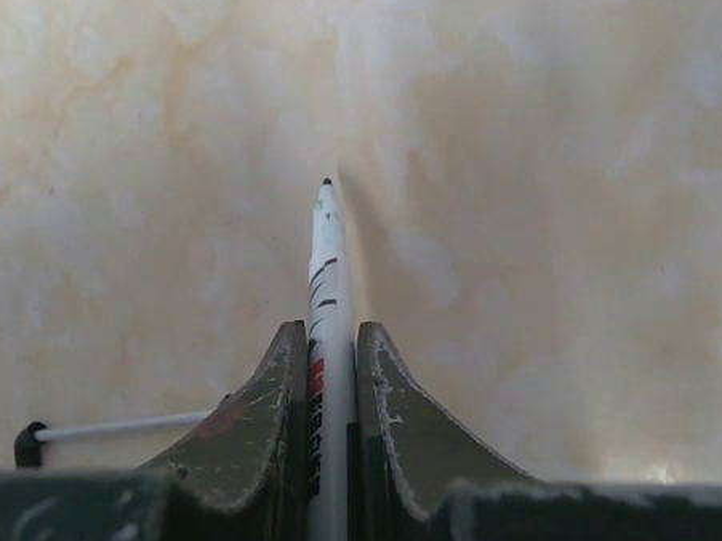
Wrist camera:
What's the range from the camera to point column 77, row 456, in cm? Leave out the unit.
29.6
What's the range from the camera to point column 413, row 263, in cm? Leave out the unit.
18.9
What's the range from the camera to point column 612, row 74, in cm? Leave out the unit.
15.4
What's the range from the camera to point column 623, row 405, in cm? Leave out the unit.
16.2
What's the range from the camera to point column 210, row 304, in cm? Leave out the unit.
23.8
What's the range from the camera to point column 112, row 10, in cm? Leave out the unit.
25.1
